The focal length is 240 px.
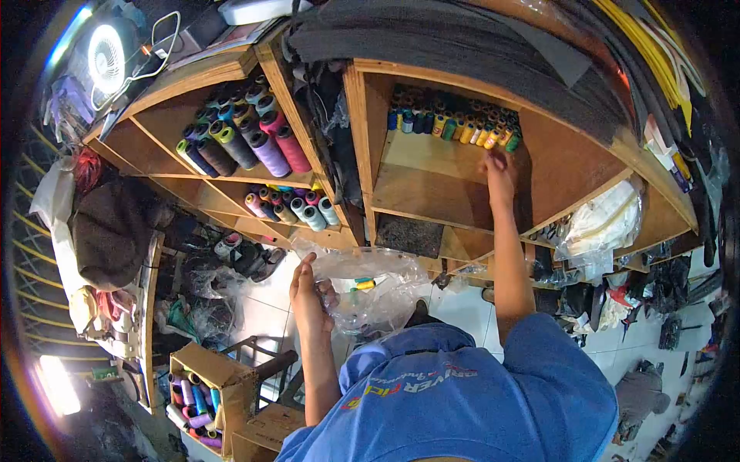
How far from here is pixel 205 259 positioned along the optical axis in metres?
1.181

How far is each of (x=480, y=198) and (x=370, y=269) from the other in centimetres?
27.0

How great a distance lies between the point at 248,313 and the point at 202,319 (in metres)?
0.336

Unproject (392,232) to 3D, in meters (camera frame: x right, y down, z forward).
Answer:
(0.053, -0.014, 0.738)

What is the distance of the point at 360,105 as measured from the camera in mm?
243

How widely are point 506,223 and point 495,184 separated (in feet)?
0.248

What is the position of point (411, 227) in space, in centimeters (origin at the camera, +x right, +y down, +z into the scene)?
(11.1, -2.9, 73.6)

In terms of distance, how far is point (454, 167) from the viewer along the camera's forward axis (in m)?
0.475

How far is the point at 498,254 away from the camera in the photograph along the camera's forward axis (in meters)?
0.384

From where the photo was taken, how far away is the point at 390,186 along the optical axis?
0.472 m

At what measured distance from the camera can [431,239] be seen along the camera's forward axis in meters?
0.721

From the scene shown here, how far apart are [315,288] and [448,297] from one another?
110.2 centimetres

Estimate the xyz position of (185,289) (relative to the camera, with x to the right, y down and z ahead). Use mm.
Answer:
(-1179, 326, 1097)

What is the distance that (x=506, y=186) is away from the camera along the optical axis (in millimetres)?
385

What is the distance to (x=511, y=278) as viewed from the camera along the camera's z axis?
349mm

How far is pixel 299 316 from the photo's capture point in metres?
0.327

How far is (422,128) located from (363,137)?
0.798 feet

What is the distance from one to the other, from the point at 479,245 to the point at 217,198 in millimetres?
1028
